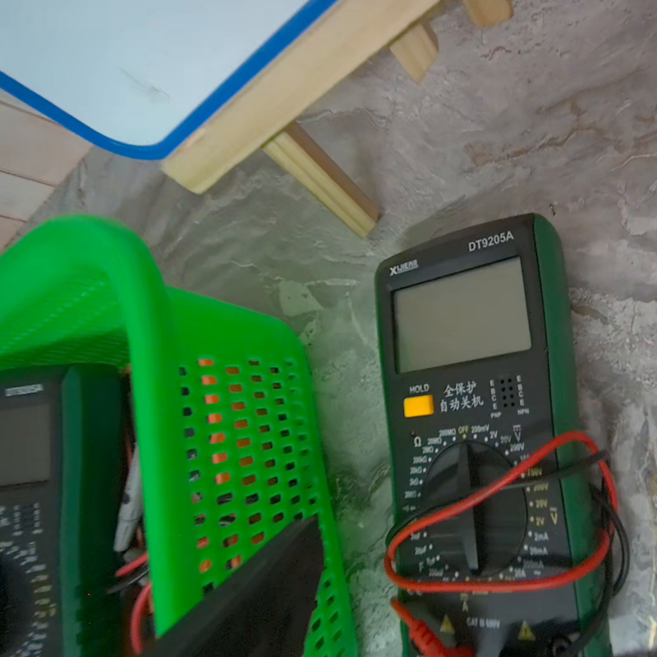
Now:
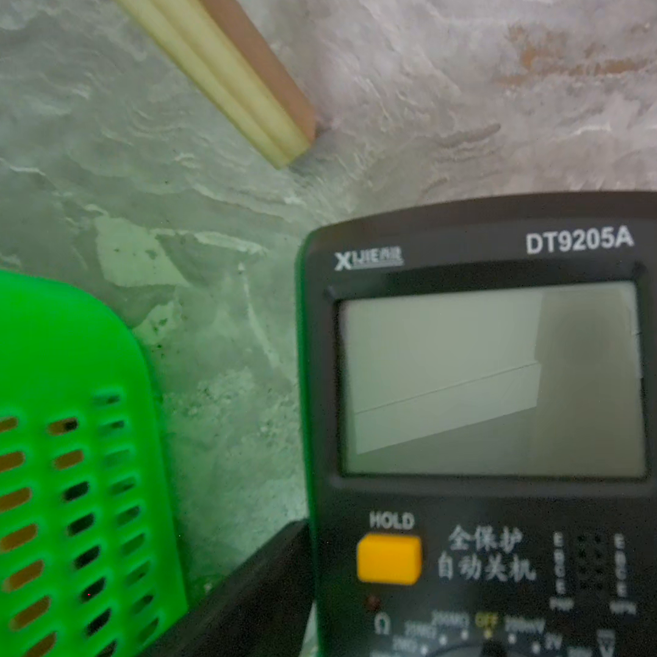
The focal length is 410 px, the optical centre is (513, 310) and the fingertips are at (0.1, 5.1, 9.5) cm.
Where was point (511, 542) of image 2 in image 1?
[471, 388]
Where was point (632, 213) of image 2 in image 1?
[512, 223]
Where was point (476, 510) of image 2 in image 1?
[455, 376]
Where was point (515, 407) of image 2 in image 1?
[472, 328]
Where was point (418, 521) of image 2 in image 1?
[430, 386]
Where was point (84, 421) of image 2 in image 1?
[281, 373]
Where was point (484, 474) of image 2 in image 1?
[459, 362]
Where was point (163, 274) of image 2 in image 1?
[310, 305]
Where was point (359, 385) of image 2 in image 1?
[404, 331]
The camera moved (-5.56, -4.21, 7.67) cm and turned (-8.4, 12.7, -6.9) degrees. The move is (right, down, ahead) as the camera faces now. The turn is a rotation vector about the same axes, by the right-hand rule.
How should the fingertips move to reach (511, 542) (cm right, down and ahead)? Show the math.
In image 1: (471, 388)
Lens distortion: small
With the camera's turn undone = (471, 388) rotated by (8.4, -12.7, 6.9) degrees = (371, 318)
Shift in y = 318 − 542 = -224 px
Pixels from centre = 318 − 310 = 8 px
Depth = (focal length × move down − pixels from centre × move ahead) / shift = (410 × (-4.21) − 8 × 7.67) / (-224) = (-1726.1 − 61.36) / (-224) = -1787.46 / (-224) = 8.0 cm
Right of the camera ≈ 0.0 cm
Down from the camera ≈ 4.2 cm
Offset = (right, down, depth) − fingertips = (0.0, 4.2, 8.0) − (0.1, 5.1, 9.5) = (-0.1, -0.9, -1.5) cm
Between the fingers? maybe
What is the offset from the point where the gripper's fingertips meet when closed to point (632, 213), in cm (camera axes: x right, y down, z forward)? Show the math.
In image 1: (512, 223)
Lens distortion: small
With the camera's turn undone = (512, 223) rotated by (8.4, -12.7, 6.9) degrees = (433, 150)
Shift in x = 433 − 632 = -199 px
Pixels from centre = 433 − 513 = -80 px
Depth = (focal length × move right − pixels from centre × move ahead) / shift = (410 × (-5.56) − (-80) × 7.67) / (-199) = (-2279.6 − (-613.6)) / (-199) = -1666 / (-199) = 8.4 cm
Right of the camera = (x − centre x) × depth / focal length = (632 − 513) × 8.4 / 410 = 2.4 cm
Down from the camera = (y − centre y) × depth / focal length = (213 − 310) × 8.4 / 410 = -2.0 cm
Offset = (right, down, depth) − fingertips = (2.4, -2.0, 8.4) − (0.1, 5.1, 9.5) = (2.3, -7.1, -1.1) cm
Between the fingers? no
